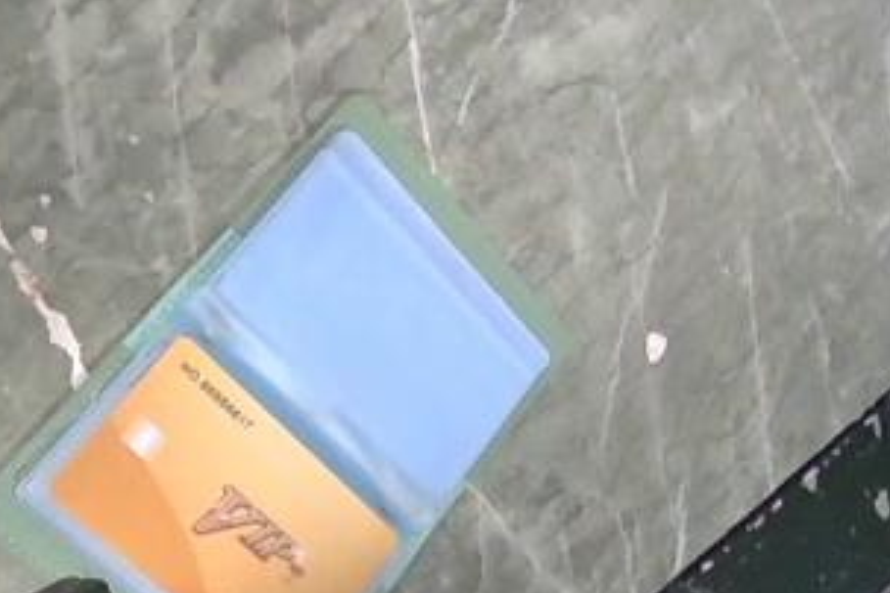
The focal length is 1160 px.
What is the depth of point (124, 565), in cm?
29.5
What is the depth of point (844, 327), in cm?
43.9
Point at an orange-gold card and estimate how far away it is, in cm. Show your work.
Position in the image: (186, 482)
Edge pixels: (161, 592), (297, 441)
Apparent size = sqrt((297 - 161)**2 + (592 - 441)**2) = 203 px
Real size ~ 5.4 cm
Distance from the camera = focal length * real size / apparent size = 1160 * 5.4 / 203 = 30.9 cm
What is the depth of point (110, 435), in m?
0.291
